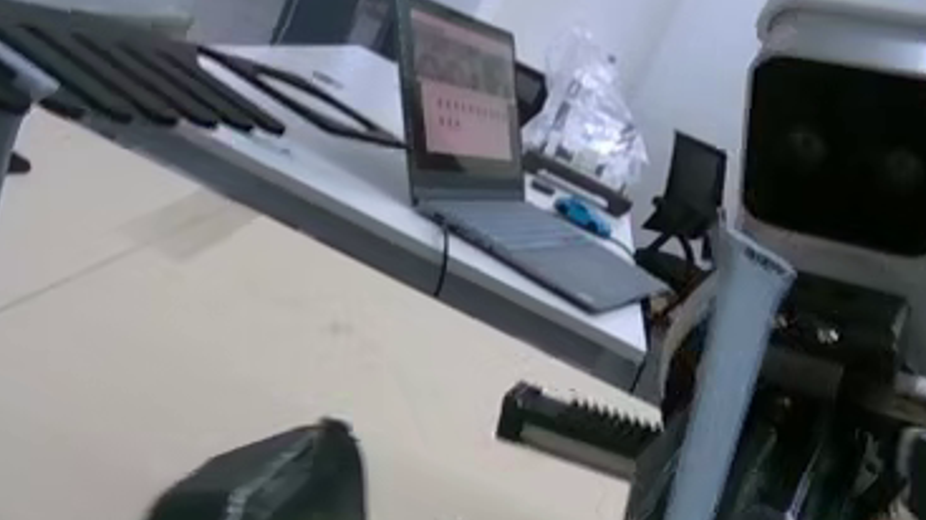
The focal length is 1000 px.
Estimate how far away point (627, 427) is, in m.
0.181
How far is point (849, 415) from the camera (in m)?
0.180
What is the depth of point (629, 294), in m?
1.002
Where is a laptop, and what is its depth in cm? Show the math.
Location: (457, 61)
Edge pixels: (397, 12), (577, 305)
Span in the image = √((577 - 397)² + (305 - 12)²) = 344 px
Physical span ≈ 31.8 cm
Distance from the camera = focal length × physical span / span in the image = 1000 × 31.8 / 344 = 92.4 cm
